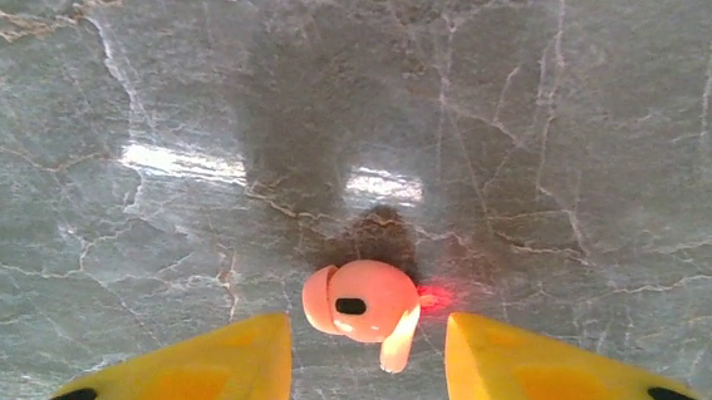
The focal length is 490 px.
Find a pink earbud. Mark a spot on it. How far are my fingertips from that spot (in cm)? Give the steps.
Where the fingertips would meet: pixel (368, 335), depth ≈ 9.3 cm
Pink earbud: pixel (366, 300), depth ≈ 9.0 cm
Forward = object depth − fingertip depth = 9.0 − 9.3 = -0.3 cm
Right of the fingertips ≈ -0.1 cm
Down from the fingertips ≈ -0.8 cm
Distance = √(forward² + right² + down²) = √((-0.3)² + (-0.1)² + (-0.8)²) = 0.9 cm
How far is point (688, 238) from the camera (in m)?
0.090
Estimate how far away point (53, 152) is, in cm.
9.0
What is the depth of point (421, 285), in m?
0.102
